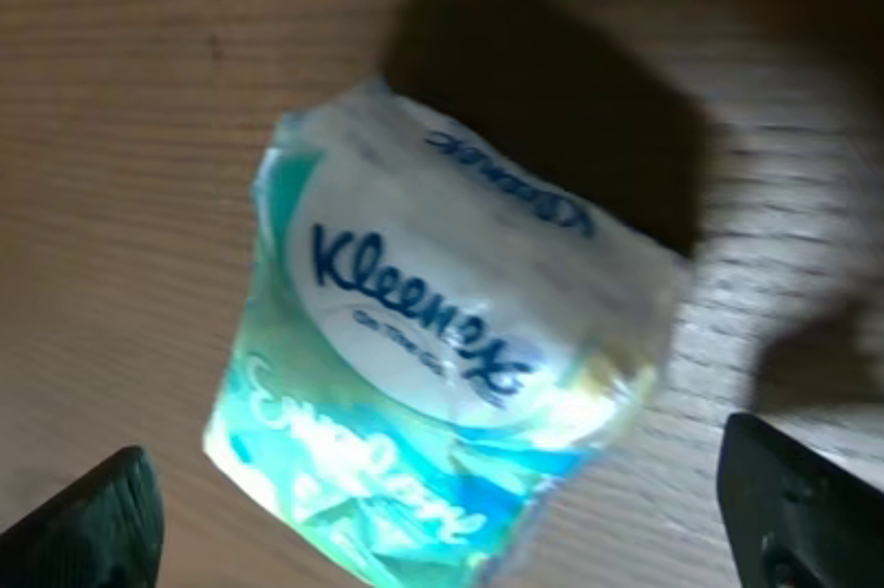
Query: Can I get the width of the packet @ column 450, row 349? Roughly is fine. Reply in plain English.
Result: About 5 cm across.
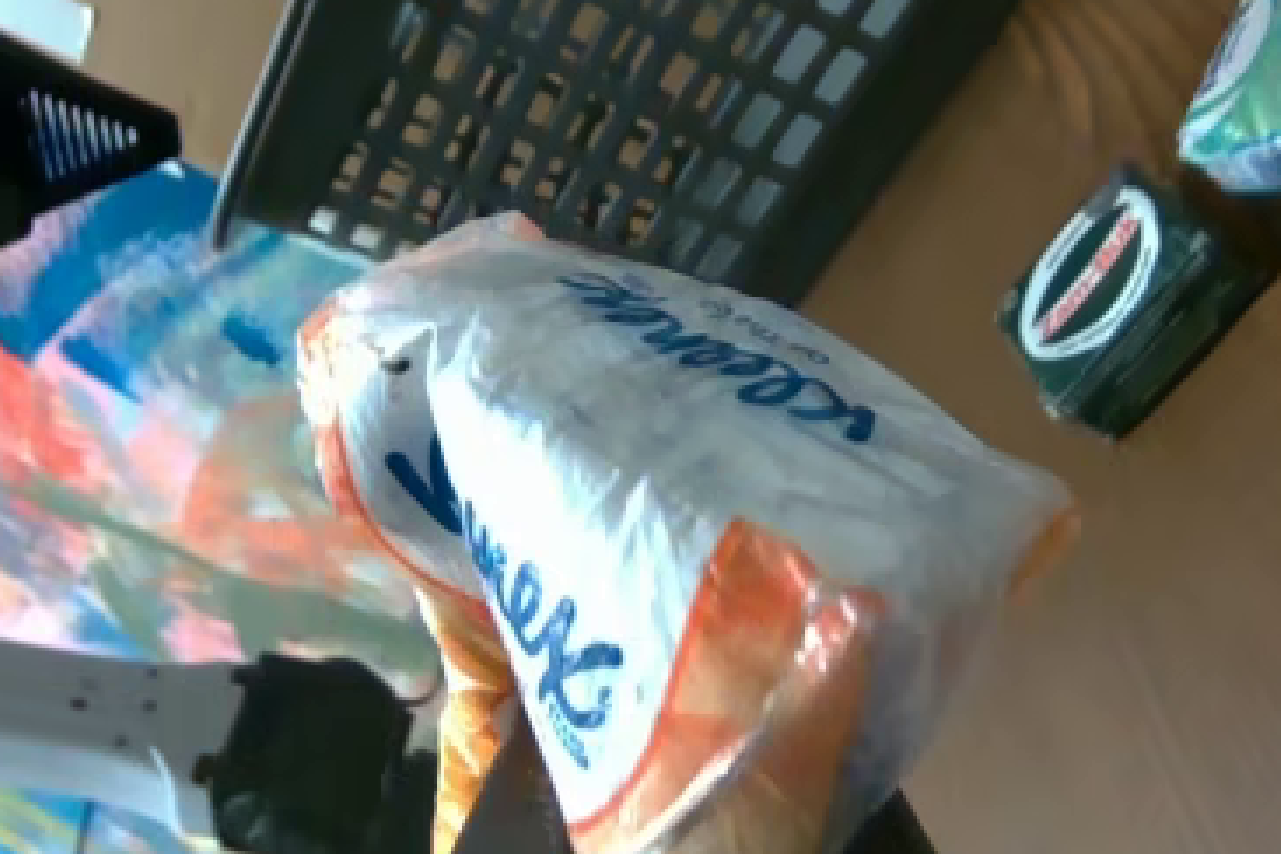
Query: Can I get the width of the small green Zam-Buk box? Roughly is fine. Reply in plain English.
Result: About 6 cm across.
